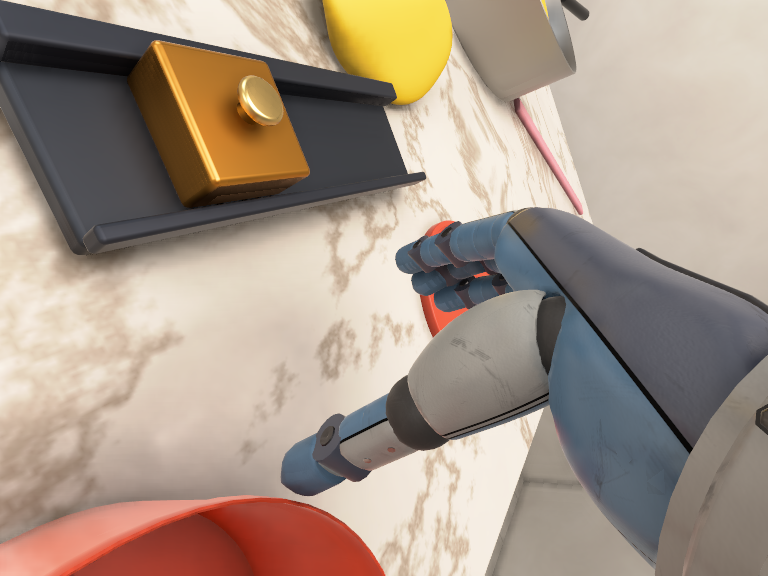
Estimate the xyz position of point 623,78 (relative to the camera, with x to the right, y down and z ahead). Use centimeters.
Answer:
(94.2, -82.4, 153.4)

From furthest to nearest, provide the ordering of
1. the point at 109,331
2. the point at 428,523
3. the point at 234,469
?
the point at 428,523 → the point at 234,469 → the point at 109,331

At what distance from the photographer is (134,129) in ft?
0.51

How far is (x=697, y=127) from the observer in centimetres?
146.6

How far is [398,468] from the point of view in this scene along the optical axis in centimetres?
25.1

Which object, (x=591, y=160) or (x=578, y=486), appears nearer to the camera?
(x=591, y=160)

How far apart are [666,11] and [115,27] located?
1.92 m

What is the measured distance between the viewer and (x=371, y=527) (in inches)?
8.74

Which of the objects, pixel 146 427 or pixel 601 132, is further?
pixel 601 132

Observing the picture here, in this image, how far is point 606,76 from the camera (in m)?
1.56

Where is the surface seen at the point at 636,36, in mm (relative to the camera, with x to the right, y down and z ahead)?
(955, -951, 1476)

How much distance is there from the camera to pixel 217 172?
147 millimetres

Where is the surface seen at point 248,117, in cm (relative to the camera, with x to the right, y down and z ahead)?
(-5.5, -7.0, 15.9)

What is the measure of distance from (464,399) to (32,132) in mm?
159

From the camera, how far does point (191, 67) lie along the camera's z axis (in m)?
0.15

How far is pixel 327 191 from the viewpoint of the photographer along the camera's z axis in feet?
0.71

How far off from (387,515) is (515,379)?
199mm

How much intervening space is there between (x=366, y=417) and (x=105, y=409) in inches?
3.98

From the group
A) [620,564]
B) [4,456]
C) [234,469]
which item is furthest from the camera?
[620,564]

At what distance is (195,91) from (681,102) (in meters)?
1.88

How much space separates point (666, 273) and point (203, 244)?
0.18 meters

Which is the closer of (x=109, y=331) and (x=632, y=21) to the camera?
(x=109, y=331)

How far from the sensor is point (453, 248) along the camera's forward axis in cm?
14.6
